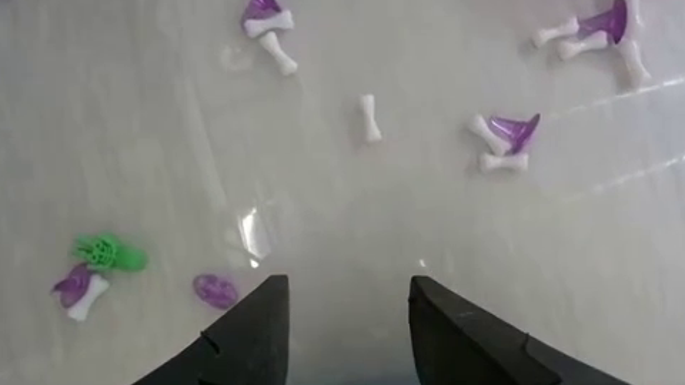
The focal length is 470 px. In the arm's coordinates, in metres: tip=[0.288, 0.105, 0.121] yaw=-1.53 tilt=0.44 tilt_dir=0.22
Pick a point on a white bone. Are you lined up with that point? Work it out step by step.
White bone: pixel (269, 40)
Going straight down, the gripper lands at: (358, 278)
Error right in the picture ≈ -0.045 m
Error up in the picture ≈ 0.123 m
Picture right, in the arm's axes = (cos(yaw), sin(yaw)) = (cos(-1.53), sin(-1.53)) = (0.041, -0.999)
Picture up, in the arm's axes = (-sin(yaw), cos(yaw)) = (0.999, 0.041)
Move = error right × picture right + error up × picture up = -0.045 × (0.041, -0.999) + 0.123 × (0.999, 0.041) = (0.121, 0.050) m
Target = tip + move = (0.288, 0.105) + (0.121, 0.050) = (0.409, 0.155) m
Distance to move = √(0.121² + 0.050²) = 0.131 m
Lined up (within 0.02 m)? 0.131 ≥ 0.02, so no
